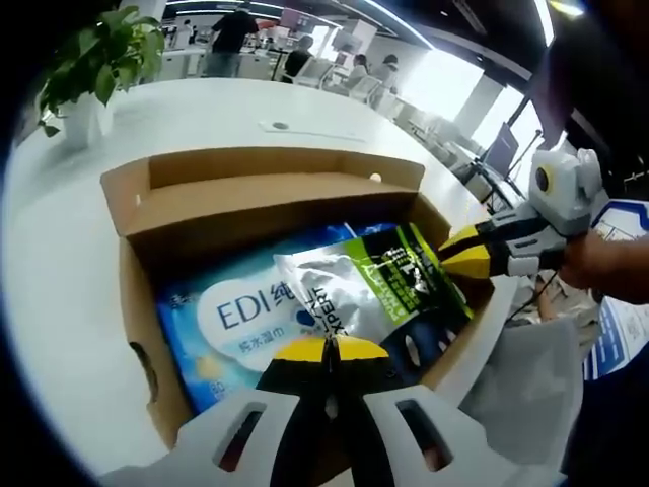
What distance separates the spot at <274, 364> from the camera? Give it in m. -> 0.078 m
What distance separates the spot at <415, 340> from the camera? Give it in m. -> 0.136 m
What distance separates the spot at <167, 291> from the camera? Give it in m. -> 0.122 m
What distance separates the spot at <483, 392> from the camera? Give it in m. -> 0.186 m
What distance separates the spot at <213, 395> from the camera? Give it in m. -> 0.094 m
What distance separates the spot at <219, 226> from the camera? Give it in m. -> 0.125 m
